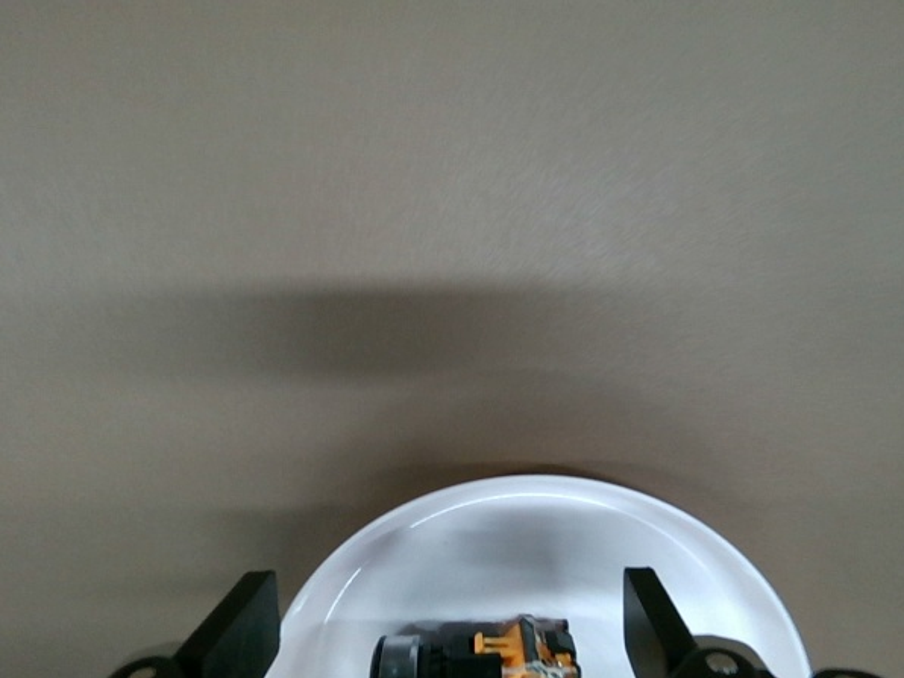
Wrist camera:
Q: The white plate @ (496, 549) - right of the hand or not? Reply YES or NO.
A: YES
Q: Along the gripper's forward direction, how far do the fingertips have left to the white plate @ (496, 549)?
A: 3.4 cm
